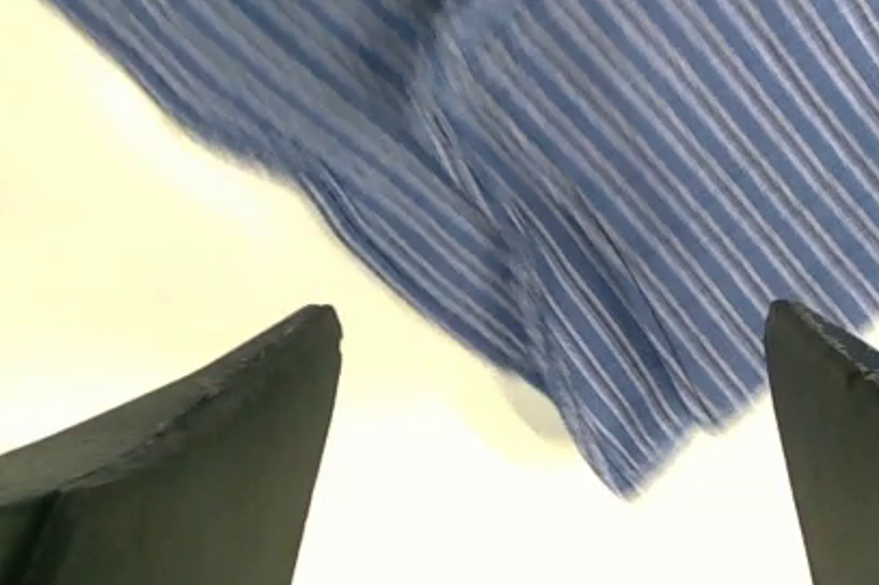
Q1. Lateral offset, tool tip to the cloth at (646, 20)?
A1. Close to 19 mm right.

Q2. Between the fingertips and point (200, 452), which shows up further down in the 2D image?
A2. Point (200, 452) is further down in the 2D image.

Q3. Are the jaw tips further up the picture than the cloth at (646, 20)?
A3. No.

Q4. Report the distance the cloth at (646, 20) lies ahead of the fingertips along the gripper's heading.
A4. 60 mm ahead.

